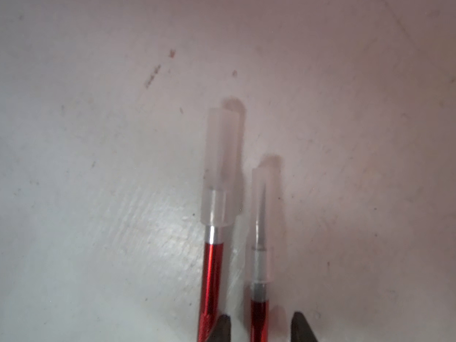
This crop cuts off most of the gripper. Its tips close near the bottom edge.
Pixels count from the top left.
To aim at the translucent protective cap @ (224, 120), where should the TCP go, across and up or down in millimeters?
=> Left 16 millimeters and up 67 millimeters
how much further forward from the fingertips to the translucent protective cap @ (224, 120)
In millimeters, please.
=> 36 millimeters
